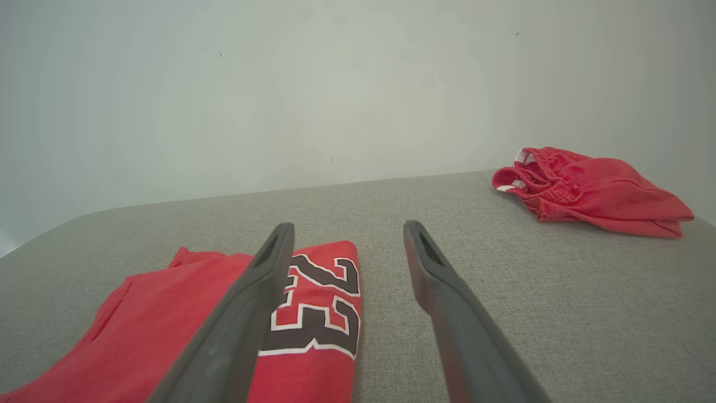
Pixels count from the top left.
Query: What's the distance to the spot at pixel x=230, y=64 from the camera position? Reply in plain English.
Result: About 57.3 cm from the camera.
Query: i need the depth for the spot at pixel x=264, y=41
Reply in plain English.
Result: I'd say 55.4 cm.
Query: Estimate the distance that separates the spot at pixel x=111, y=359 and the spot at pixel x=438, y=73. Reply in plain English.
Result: Roughly 62.1 cm in a straight line.
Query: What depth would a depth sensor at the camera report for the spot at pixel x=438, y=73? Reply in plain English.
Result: The depth is 56.6 cm.
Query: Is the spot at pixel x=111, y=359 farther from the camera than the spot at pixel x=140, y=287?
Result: Nope
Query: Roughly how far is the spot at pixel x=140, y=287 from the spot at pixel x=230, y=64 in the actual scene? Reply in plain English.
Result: roughly 49.7 cm
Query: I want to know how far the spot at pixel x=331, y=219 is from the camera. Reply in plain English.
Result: 35.3 cm from the camera.
